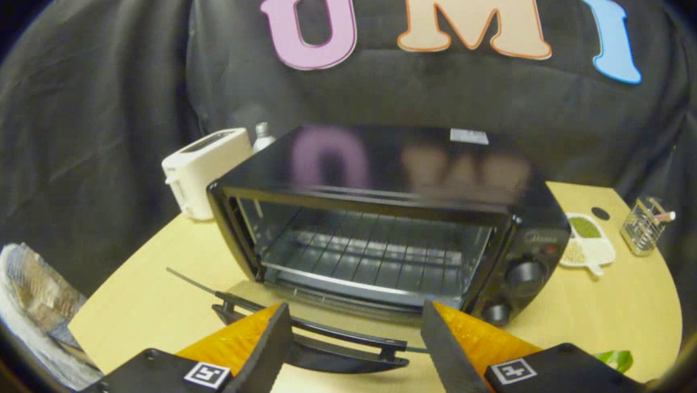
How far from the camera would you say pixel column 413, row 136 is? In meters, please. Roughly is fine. about 0.33 meters
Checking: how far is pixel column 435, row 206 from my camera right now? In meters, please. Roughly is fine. about 0.19 meters
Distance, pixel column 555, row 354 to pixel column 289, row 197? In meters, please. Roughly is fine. about 0.22 meters
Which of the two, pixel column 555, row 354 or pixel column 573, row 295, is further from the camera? pixel column 573, row 295
